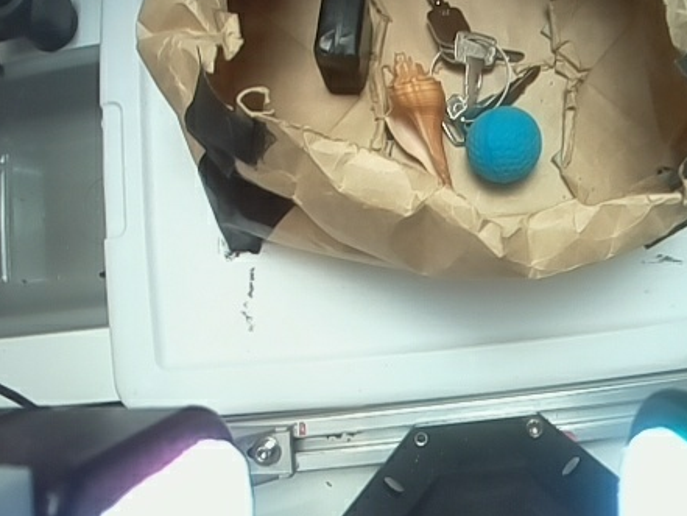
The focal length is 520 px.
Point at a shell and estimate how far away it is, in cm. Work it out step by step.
Location: (418, 100)
Edges: (389, 122), (442, 118)
Size in pixels = sqrt((442 - 389)**2 + (122 - 118)**2) = 53 px
Actual size ~ 3.1 cm
Depth = focal length * actual size / size in pixels = 520 * 3.1 / 53 = 30.4 cm
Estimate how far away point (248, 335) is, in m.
0.302
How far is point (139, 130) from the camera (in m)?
0.314
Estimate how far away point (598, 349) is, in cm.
29.7
